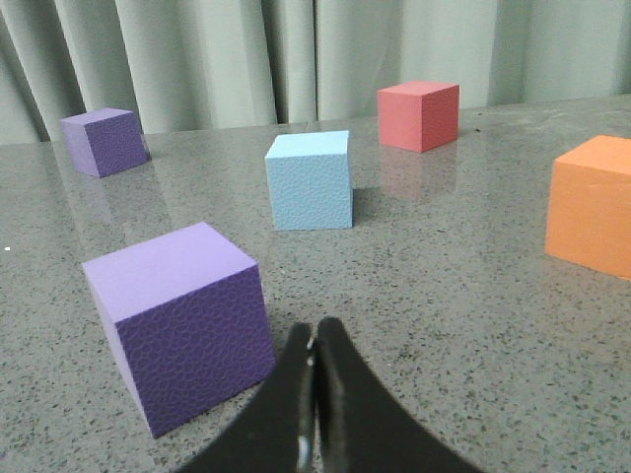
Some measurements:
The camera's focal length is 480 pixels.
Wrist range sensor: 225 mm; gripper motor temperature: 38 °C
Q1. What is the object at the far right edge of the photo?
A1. An orange block

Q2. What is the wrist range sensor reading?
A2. 225 mm

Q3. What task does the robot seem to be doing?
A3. It seems to be getting ready to pick up or sort coloured blocks.

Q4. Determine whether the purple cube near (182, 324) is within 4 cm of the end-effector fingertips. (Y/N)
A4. N

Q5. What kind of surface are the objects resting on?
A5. A grey speckled surface

